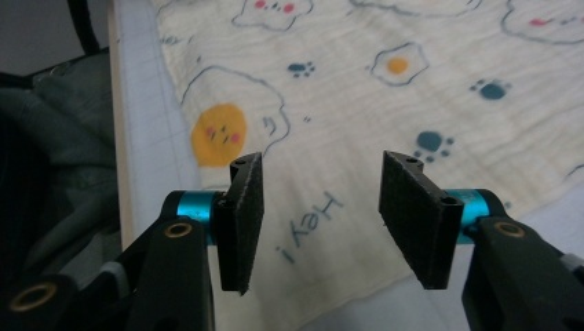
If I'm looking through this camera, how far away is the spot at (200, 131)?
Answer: 16.3 centimetres
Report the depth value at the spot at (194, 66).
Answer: 19.5 centimetres
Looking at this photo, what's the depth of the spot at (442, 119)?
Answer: 14.2 centimetres
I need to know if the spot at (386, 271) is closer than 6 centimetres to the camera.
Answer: No
